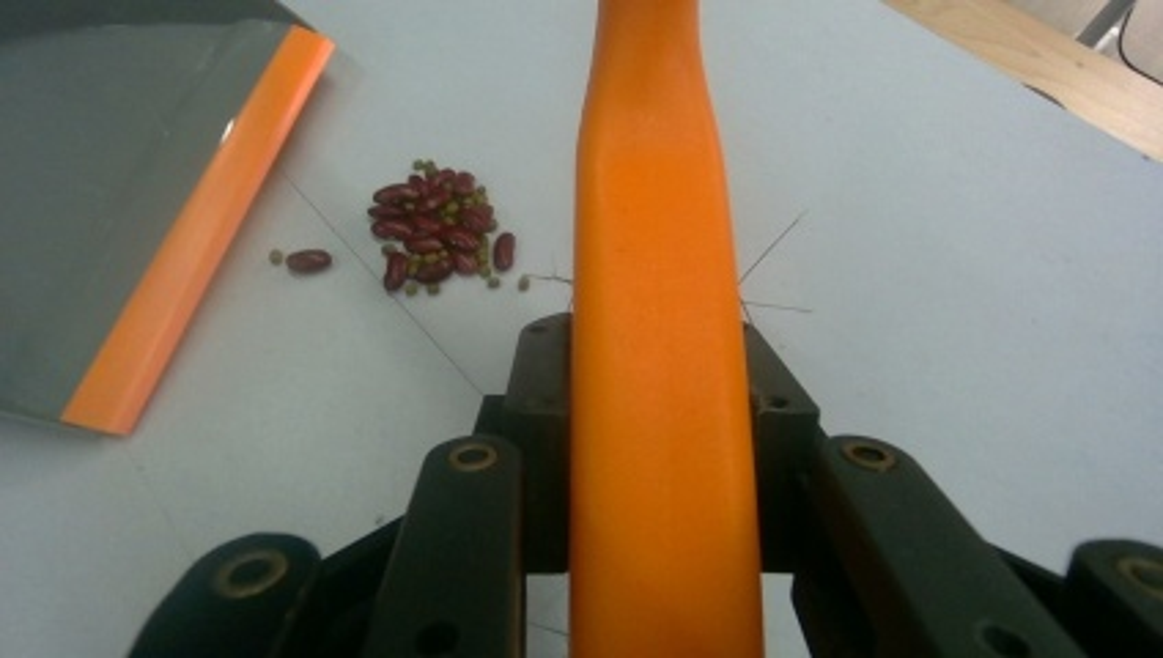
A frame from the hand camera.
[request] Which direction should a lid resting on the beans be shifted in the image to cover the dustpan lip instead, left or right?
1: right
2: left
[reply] 2
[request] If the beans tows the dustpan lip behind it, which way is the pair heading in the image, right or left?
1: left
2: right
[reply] 2
